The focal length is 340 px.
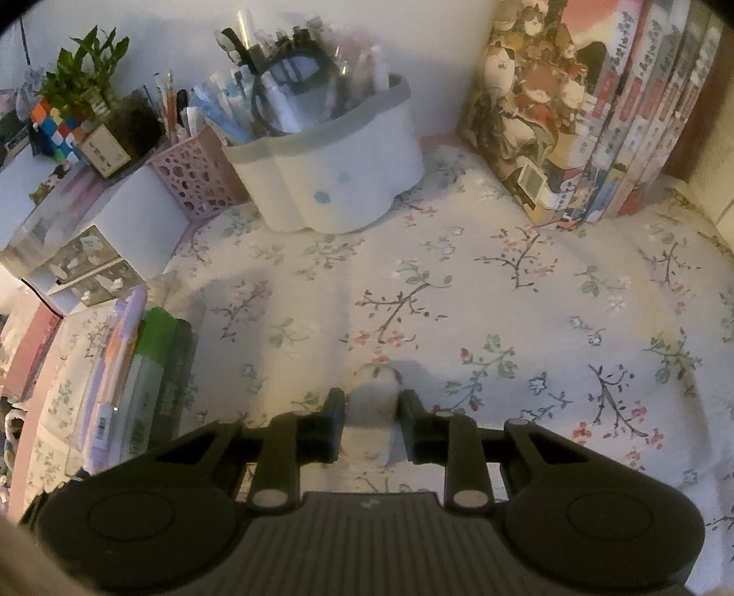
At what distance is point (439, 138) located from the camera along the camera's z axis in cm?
30.8

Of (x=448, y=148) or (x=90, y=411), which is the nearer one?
(x=90, y=411)

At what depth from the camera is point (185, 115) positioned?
0.807 ft

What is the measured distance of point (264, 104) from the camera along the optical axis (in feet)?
0.587

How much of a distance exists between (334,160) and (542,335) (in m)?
0.160

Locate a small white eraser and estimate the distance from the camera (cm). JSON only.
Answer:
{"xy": [374, 412], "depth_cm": 13.7}

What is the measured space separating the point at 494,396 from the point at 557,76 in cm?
19.5

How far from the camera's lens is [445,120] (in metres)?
0.302

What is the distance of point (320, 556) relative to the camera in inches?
1.65

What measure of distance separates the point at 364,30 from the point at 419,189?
166mm

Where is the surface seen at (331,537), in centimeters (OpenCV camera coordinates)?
(-0.6, 3.5, 4.6)

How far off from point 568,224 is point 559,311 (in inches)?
2.86

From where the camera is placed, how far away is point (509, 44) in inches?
7.46

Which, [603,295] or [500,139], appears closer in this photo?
[603,295]

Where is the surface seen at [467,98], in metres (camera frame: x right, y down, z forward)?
(0.097, -0.217, 0.277)

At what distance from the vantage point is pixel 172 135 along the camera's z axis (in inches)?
10.01

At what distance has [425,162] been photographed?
0.884 feet

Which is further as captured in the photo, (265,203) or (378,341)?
(265,203)
